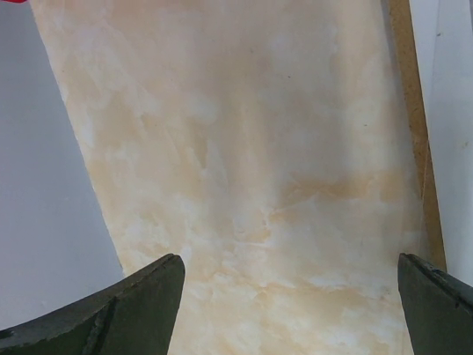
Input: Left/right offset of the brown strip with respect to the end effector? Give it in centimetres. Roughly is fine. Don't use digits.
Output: Five centimetres right
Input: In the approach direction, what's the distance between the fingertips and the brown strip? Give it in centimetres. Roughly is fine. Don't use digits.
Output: Two centimetres
